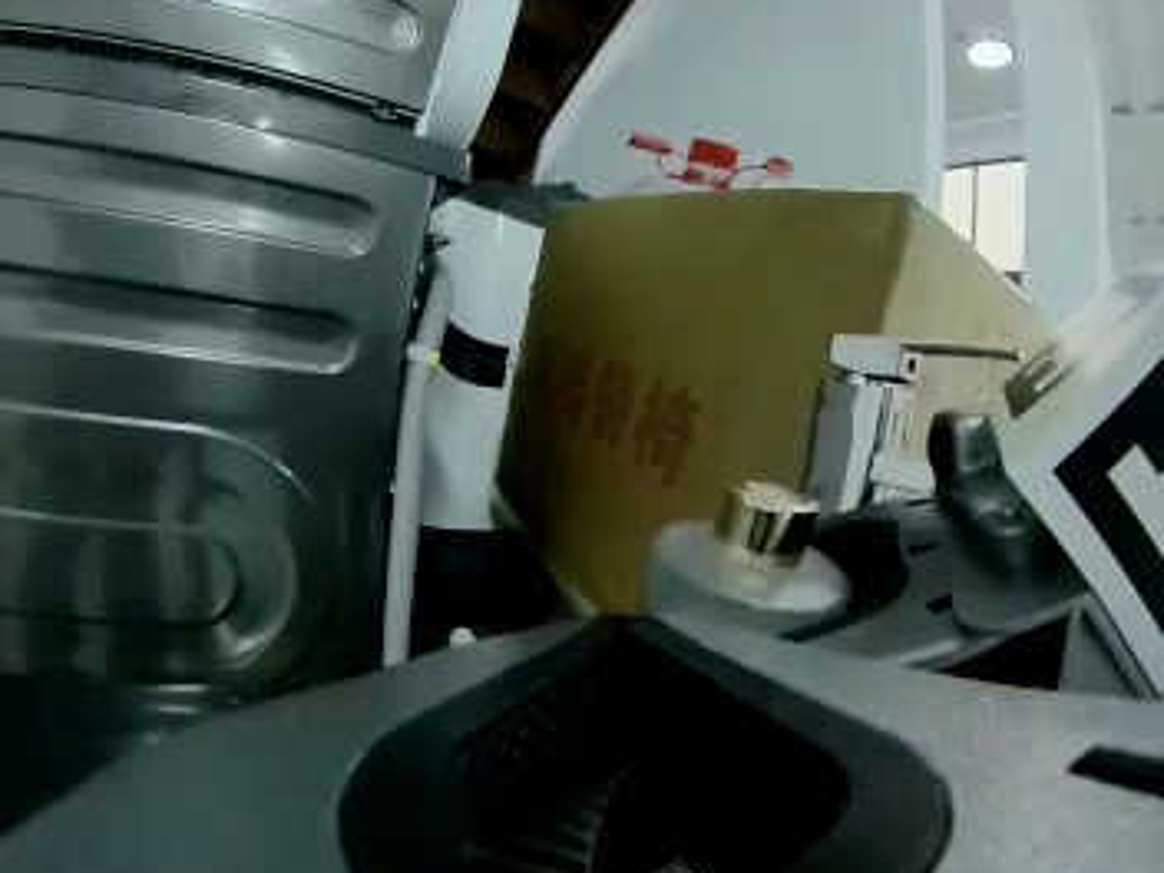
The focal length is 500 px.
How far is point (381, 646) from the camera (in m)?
0.42
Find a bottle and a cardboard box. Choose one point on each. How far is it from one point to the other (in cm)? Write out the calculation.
Bottle: pixel (748, 567), depth ≈ 14.5 cm
Cardboard box: pixel (682, 325), depth ≈ 47.0 cm
Offset in the image plane ≈ 11.3 cm
Depth offset = 47.0 − 14.5 = 32.5 cm
Total distance = √(offset in the image plane² + depth offset²) = √(11.3² + 32.5²) = 34.4 cm
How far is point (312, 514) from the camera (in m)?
0.36
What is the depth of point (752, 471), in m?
0.39
